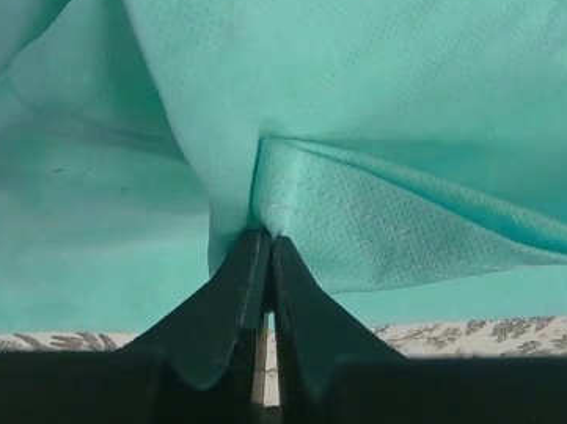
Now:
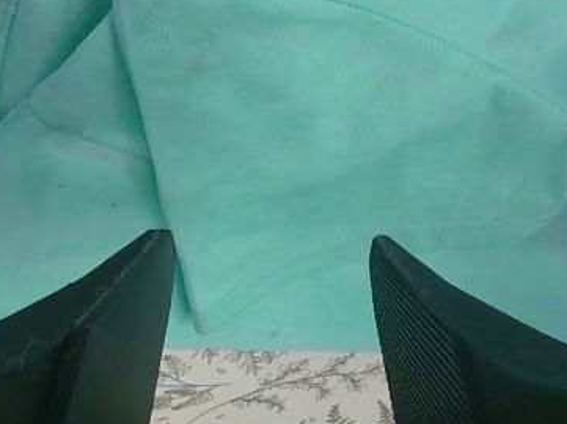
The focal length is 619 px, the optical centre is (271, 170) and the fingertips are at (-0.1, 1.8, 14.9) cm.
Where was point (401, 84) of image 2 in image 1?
[474, 41]
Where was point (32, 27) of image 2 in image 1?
out of view
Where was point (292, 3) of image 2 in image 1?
out of view
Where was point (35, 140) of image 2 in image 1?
[18, 120]
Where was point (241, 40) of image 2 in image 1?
out of view
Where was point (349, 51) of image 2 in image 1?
[412, 1]
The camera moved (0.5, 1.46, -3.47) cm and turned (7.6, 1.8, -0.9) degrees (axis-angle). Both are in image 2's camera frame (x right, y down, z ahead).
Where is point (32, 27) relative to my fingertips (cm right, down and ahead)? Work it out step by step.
In image 1: out of view, so can't triangulate
Estimated depth ~ 16.5 cm
Right of the camera = (x - centre x) * depth / focal length = (32 - 271) * 16.5 / 619 = -6.4 cm
Down from the camera = (y - centre y) * depth / focal length = (27 - 170) * 16.5 / 619 = -3.8 cm
From the fingertips = (right, down, depth) - fingertips = (-6.4, -3.8, 16.5) - (-0.1, 1.8, 14.9) = (-6.3, -5.6, 1.6) cm
Is that point where the fingertips would close? no
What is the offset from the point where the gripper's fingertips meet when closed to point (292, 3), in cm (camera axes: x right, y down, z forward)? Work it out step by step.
In image 1: out of view, so can't triangulate
Estimated depth ~ 18.0 cm
Right of the camera = (x - centre x) * depth / focal length = (292 - 271) * 18.0 / 619 = 0.6 cm
Down from the camera = (y - centre y) * depth / focal length = (3 - 170) * 18.0 / 619 = -4.9 cm
From the fingertips = (right, down, depth) - fingertips = (0.6, -4.9, 18.0) - (-0.1, 1.8, 14.9) = (0.7, -6.7, 3.1) cm
Is that point where the fingertips would close? no
